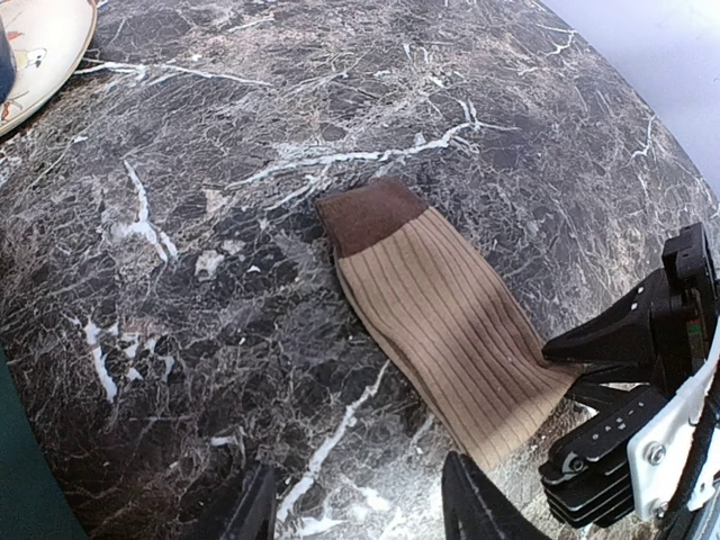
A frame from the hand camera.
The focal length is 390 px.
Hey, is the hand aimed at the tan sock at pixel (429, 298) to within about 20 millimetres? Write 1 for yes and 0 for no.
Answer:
0
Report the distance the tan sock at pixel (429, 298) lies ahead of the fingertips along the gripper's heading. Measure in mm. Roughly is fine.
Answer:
about 107 millimetres
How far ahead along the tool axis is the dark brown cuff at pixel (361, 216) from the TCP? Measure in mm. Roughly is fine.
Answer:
about 131 millimetres
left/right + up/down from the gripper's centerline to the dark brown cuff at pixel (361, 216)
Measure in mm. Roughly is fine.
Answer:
right: 4 millimetres / up: 30 millimetres
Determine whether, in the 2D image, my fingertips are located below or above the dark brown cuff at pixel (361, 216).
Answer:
below
